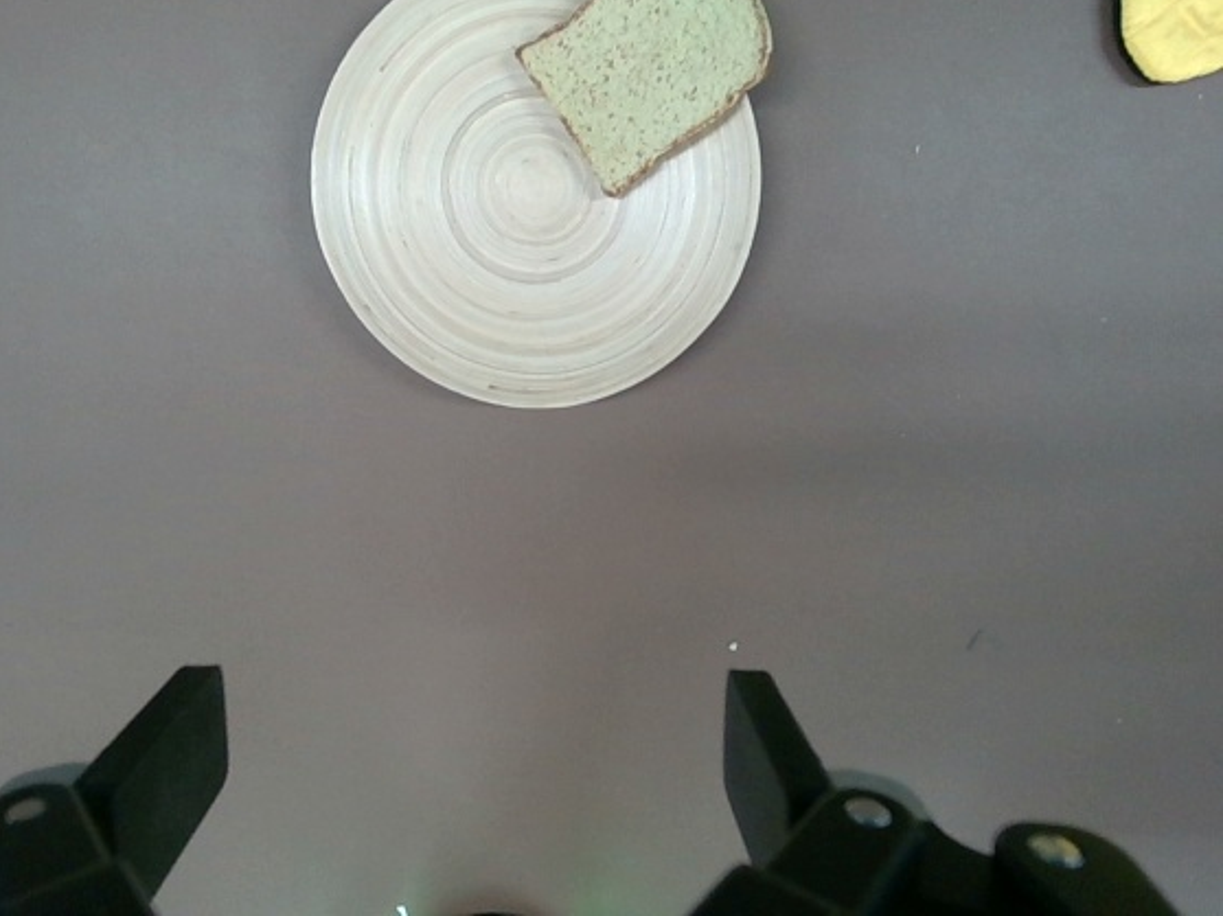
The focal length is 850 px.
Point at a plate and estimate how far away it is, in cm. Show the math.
Pixel: (529, 290)
Endpoints: (378, 17), (681, 351)
Span in the image = sqrt((681 - 378)**2 + (351 - 17)**2) = 451 px
True span ~ 30.2 cm
Depth = focal length * true span / span in the image = 850 * 30.2 / 451 = 56.9 cm
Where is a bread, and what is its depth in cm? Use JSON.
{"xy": [656, 60], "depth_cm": 54.1}
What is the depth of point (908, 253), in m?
0.611
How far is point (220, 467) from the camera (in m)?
0.649
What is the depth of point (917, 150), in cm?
59.7
